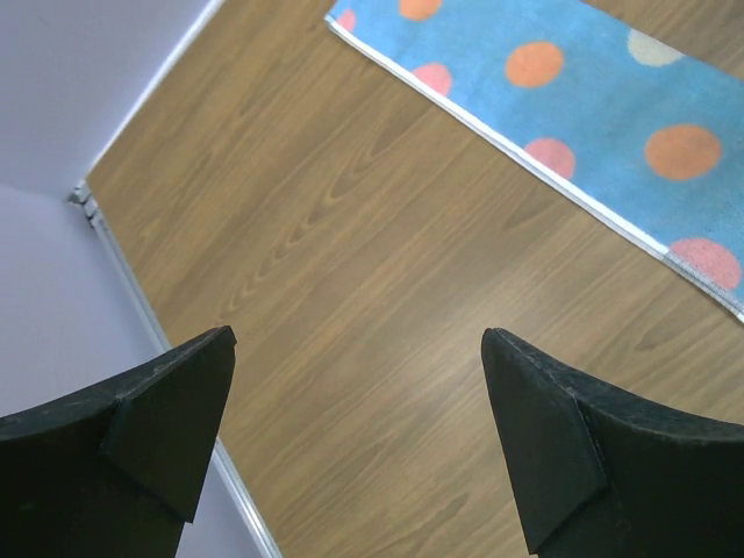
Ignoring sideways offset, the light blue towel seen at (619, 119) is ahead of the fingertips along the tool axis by 23.8 centimetres.
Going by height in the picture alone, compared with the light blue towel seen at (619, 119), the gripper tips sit lower.
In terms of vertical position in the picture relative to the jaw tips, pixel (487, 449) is further down.
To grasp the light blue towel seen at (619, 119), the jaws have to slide right.
